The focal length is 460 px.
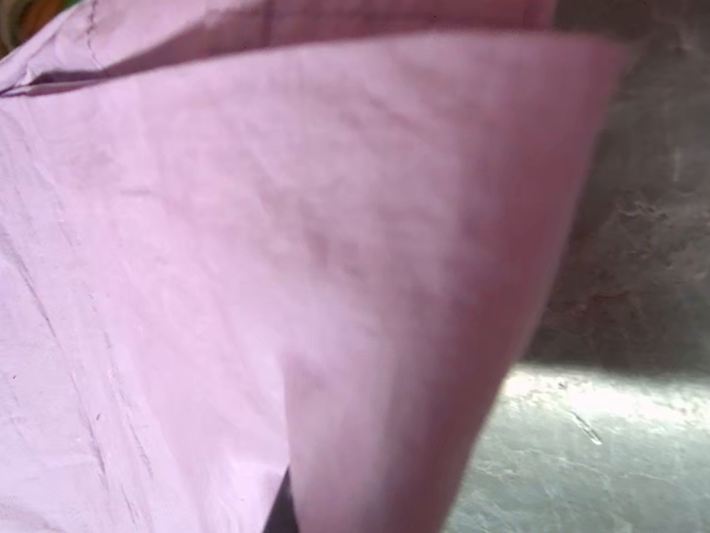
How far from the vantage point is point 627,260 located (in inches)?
7.84

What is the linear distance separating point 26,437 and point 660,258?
0.308m

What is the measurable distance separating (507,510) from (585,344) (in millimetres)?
115

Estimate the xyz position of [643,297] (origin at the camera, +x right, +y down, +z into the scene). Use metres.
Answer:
(0.122, 0.011, 0.198)

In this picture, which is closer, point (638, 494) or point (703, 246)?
point (703, 246)

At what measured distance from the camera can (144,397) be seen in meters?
0.175

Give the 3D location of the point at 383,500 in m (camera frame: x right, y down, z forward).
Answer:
(0.005, 0.037, 0.081)

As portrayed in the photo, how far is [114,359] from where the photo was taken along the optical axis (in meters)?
0.181

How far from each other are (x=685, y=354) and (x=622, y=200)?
0.208 feet

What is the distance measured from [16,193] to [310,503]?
0.161 meters

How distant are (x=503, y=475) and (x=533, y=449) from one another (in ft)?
0.094

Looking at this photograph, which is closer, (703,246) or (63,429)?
(703,246)

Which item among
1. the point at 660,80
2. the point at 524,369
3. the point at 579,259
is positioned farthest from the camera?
the point at 524,369

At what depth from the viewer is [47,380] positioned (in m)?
0.213

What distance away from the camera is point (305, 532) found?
7.5 centimetres

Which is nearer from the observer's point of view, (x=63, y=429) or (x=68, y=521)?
(x=63, y=429)

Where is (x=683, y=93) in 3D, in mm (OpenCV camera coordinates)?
(122, -61, 170)

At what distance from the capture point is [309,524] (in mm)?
77

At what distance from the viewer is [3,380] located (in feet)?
0.726

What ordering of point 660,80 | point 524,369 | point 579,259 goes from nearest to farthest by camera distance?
point 660,80 < point 579,259 < point 524,369

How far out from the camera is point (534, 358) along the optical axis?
9.48 inches

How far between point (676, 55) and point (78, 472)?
0.314 meters

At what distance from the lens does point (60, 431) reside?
0.224m
